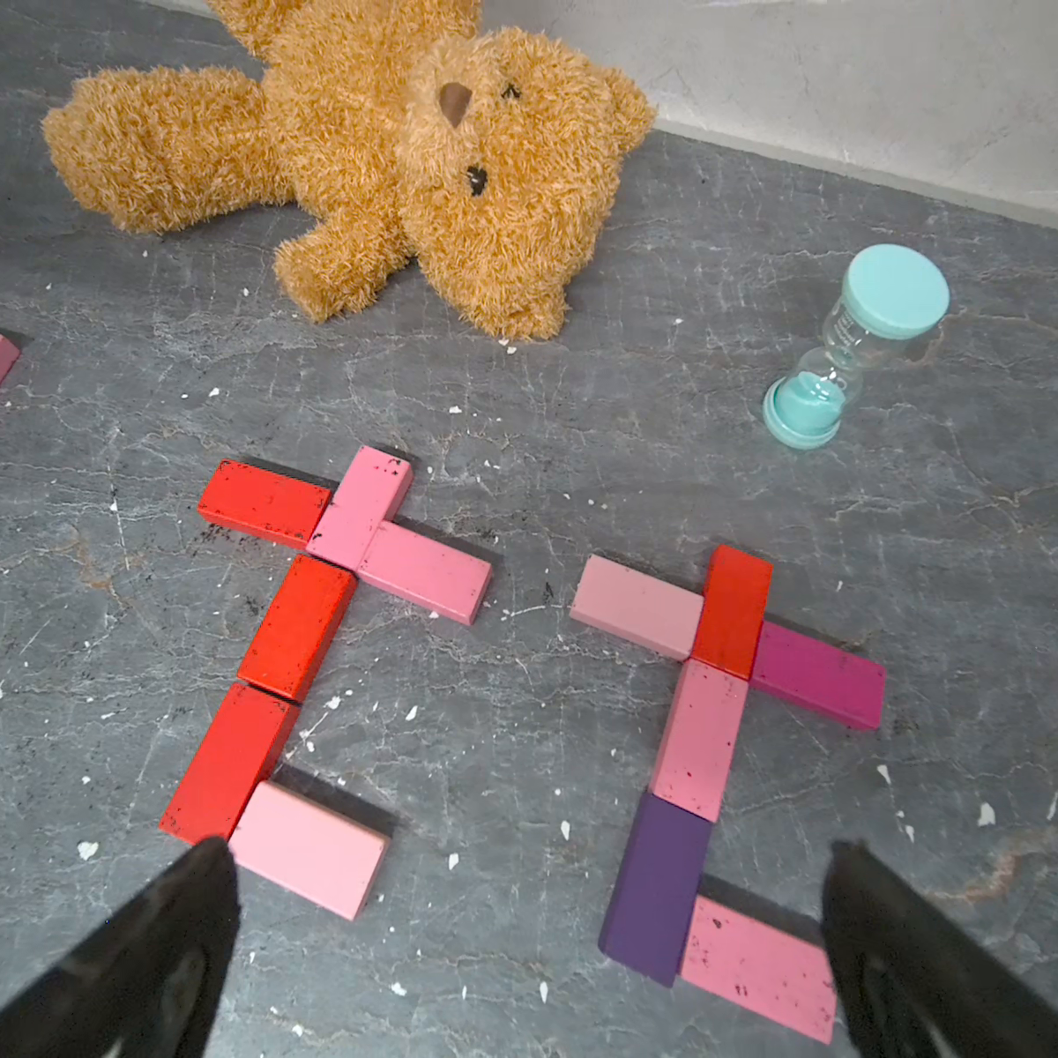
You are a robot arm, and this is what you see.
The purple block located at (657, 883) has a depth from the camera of 24.5 cm.
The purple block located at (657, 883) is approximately 3.3 cm in width.
